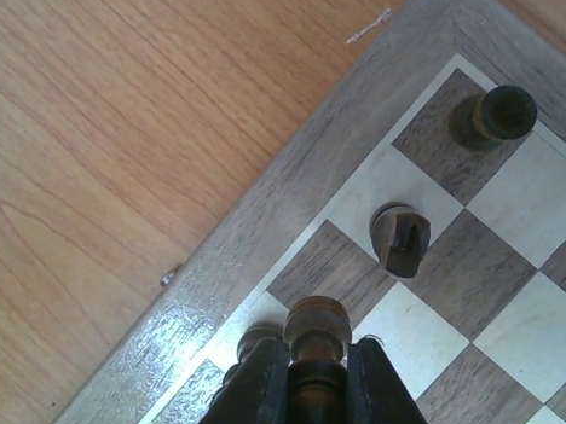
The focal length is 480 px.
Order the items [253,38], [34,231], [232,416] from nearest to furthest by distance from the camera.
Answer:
[232,416]
[253,38]
[34,231]

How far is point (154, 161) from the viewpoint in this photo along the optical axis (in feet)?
0.598

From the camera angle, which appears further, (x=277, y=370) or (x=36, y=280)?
(x=36, y=280)

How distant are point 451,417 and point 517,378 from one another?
0.94 inches

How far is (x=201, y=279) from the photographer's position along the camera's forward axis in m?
0.158

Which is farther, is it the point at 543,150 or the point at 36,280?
the point at 36,280

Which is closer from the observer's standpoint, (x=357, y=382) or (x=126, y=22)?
(x=357, y=382)

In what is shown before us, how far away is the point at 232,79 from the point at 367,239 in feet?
0.255

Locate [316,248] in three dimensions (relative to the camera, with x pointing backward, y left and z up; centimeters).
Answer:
(-15.1, -1.1, -1.1)

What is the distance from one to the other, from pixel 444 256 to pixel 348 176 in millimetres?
39

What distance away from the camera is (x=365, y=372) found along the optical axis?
0.240ft

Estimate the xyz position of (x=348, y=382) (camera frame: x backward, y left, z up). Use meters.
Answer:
(-0.077, -0.011, -0.028)

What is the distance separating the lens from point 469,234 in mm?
143

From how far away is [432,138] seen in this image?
0.465 ft

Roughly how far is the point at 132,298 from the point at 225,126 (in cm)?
7.6

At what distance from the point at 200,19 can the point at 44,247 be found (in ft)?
0.352

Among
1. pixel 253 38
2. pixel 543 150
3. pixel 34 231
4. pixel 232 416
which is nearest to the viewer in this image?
pixel 232 416

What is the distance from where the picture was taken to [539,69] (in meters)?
0.135

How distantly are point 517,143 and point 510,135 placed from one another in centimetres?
3.3

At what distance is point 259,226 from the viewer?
153 millimetres

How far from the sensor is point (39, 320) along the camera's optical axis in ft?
0.643

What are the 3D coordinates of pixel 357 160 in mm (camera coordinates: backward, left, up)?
(-146, -23, 16)

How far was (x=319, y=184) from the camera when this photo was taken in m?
0.149
